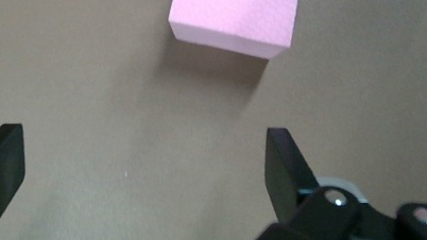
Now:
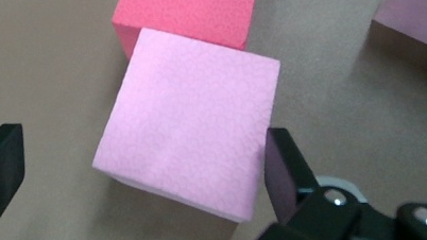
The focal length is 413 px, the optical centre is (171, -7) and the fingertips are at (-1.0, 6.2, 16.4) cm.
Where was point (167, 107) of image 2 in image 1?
out of view
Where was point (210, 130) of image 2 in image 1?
out of view
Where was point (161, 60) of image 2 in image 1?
out of view
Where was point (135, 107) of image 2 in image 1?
out of view
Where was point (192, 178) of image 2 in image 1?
[245, 22]
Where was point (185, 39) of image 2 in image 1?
out of view
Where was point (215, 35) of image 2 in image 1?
out of view
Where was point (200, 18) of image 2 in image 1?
out of view
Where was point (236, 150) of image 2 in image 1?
[276, 0]
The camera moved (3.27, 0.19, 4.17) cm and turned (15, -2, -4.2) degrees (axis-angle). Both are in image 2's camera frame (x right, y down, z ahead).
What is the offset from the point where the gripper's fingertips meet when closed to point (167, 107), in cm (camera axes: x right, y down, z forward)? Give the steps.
Match in image 1: out of view, so can't triangulate
Estimated depth ~ 16.3 cm
Right of the camera = (x - centre x) * depth / focal length = (167 - 171) * 16.3 / 413 = -0.2 cm
Down from the camera = (y - centre y) * depth / focal length = (107 - (-7)) * 16.3 / 413 = 4.5 cm
From the fingertips = (right, down, depth) - fingertips = (-0.2, 4.5, 16.3) - (-1.0, 6.2, 16.4) = (0.8, -1.7, -0.1) cm
If I closed now, would that point be between the fingertips? maybe
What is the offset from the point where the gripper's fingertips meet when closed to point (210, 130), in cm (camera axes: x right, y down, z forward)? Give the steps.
Match in image 1: out of view, so can't triangulate
Estimated depth ~ 15.7 cm
Right of the camera = (x - centre x) * depth / focal length = (210 - 171) * 15.7 / 413 = 1.5 cm
Down from the camera = (y - centre y) * depth / focal length = (130 - (-7)) * 15.7 / 413 = 5.2 cm
From the fingertips = (right, down, depth) - fingertips = (1.5, 5.2, 15.7) - (-1.0, 6.2, 16.4) = (2.5, -1.0, -0.7) cm
If I closed now, would that point be between the fingertips? maybe
